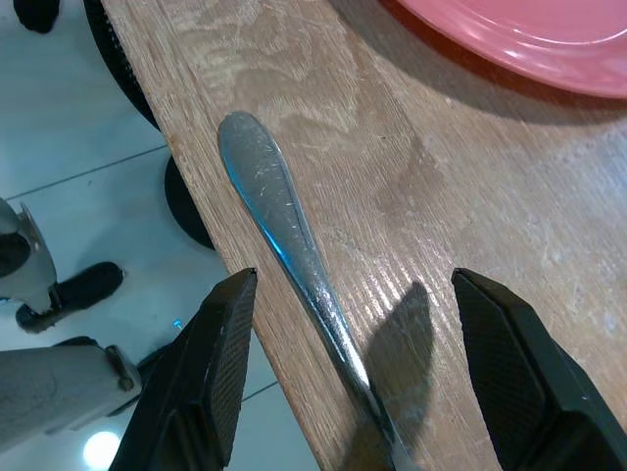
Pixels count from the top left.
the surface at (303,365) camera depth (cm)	11.0
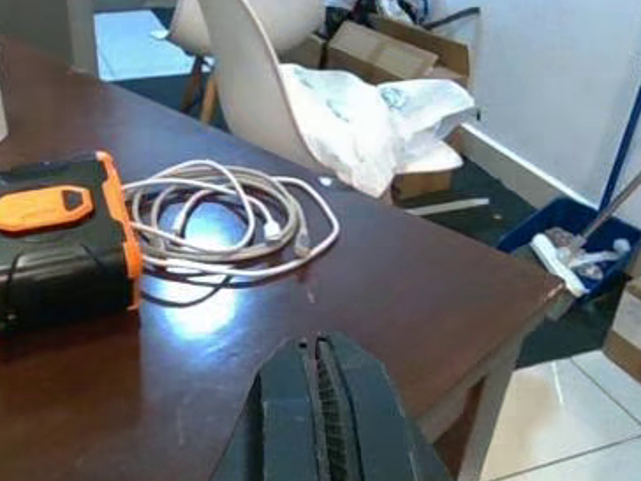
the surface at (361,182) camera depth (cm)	105.0
